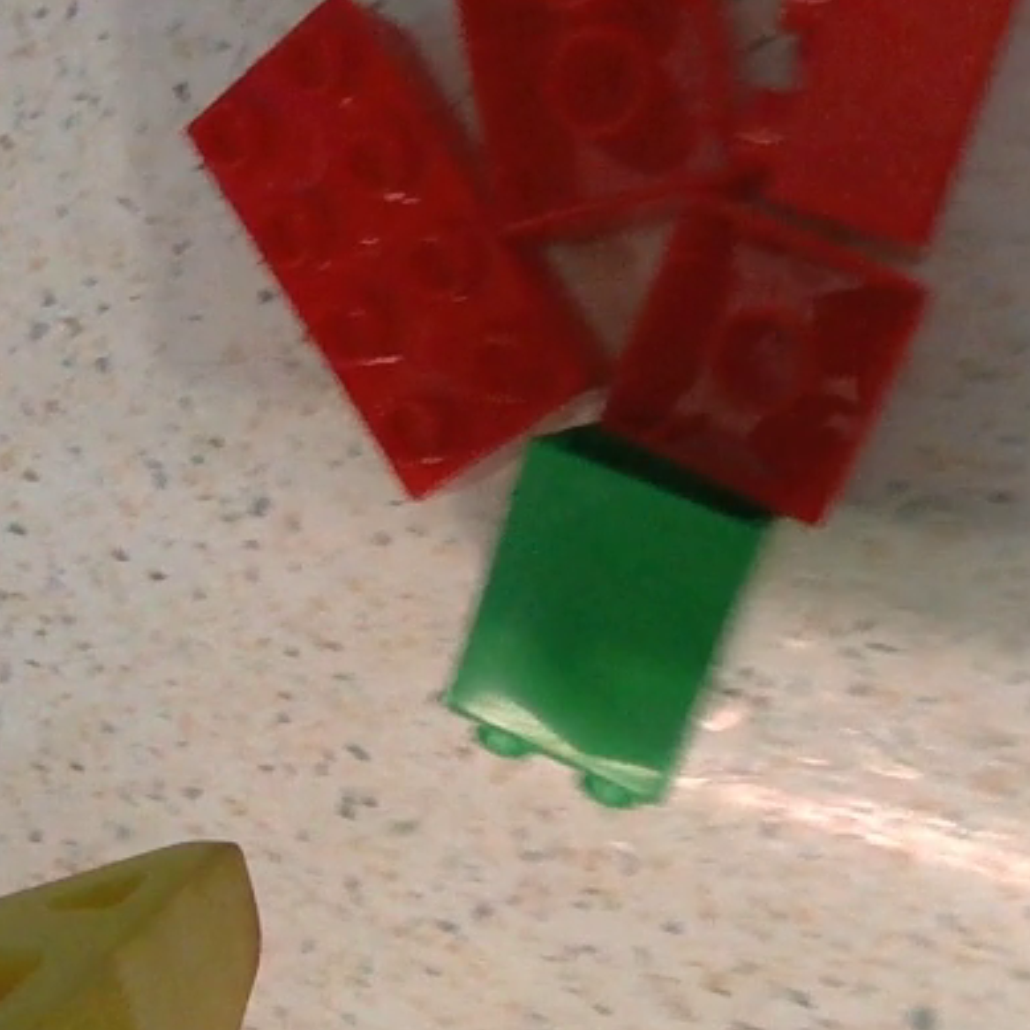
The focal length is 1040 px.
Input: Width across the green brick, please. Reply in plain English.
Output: About 3.0cm across.
